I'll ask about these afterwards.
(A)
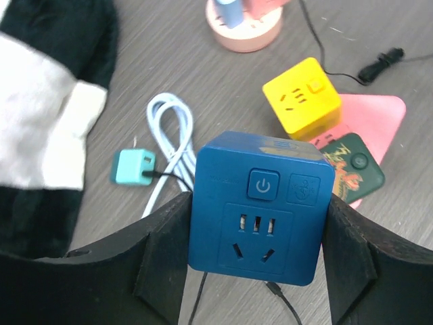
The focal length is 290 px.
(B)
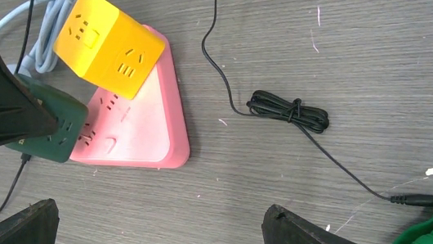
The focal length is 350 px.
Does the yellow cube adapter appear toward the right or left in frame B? Left.
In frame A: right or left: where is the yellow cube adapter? Right.
